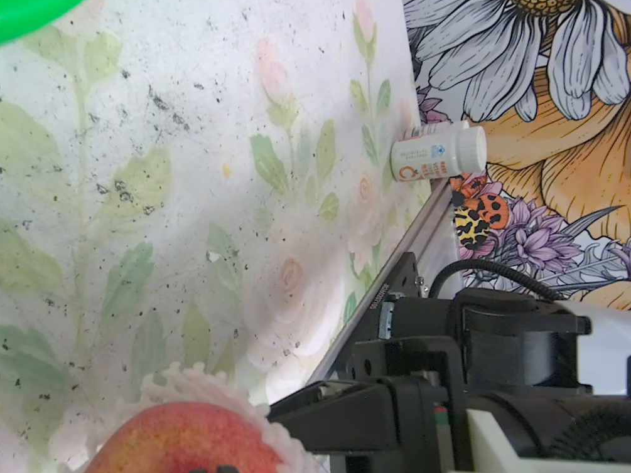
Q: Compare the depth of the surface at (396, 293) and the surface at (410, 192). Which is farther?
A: The surface at (410, 192)
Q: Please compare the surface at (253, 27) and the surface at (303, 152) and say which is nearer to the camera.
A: The surface at (253, 27)
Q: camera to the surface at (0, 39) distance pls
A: 6.4cm
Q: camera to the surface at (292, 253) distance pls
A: 31.9cm
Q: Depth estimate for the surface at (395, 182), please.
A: 50.3cm
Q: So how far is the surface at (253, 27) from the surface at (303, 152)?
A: 9.1cm
